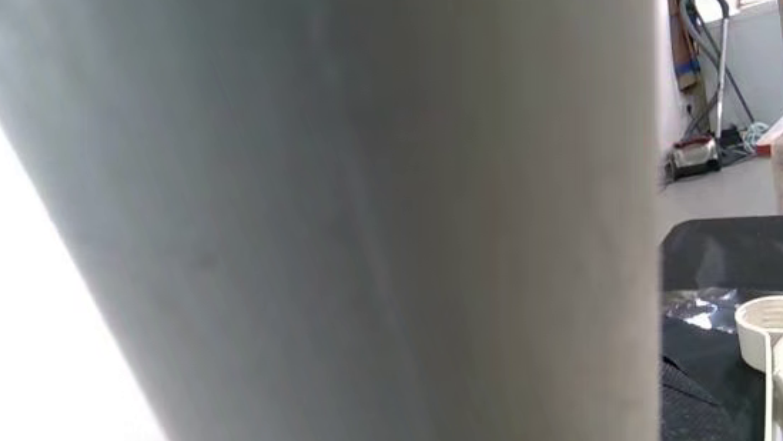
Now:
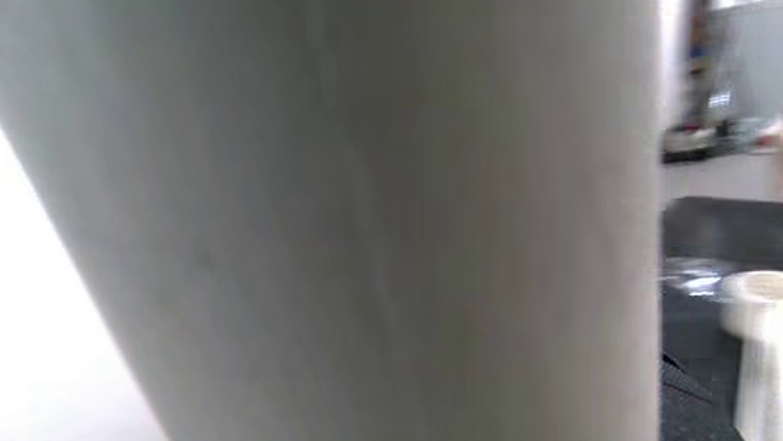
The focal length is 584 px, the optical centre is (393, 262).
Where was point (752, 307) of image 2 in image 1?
[767, 337]
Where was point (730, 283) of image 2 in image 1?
[743, 312]
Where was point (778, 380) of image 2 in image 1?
out of view
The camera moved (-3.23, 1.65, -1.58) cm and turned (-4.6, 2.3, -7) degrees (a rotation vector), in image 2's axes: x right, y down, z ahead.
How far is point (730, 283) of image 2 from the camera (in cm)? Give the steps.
In image 1: (743, 312)
Lens distortion: small
With the camera's turn undone = (743, 312) rotated by (4.6, -2.3, 7) degrees = (704, 304)
Shift in x = 704 - 730 = -26 px
Pixels from centre = 704 - 393 = 311 px
Depth = (focal length × move right - pixels from centre × move ahead) / shift = (584 × (-3.23) - 311 × (-1.58)) / (-26) = (-1886.32 - (-491.38)) / (-26) = -1394.94 / (-26) = 53.7 cm
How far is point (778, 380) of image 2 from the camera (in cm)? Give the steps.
In image 1: out of view, so can't triangulate
Depth ≈ 35.3 cm
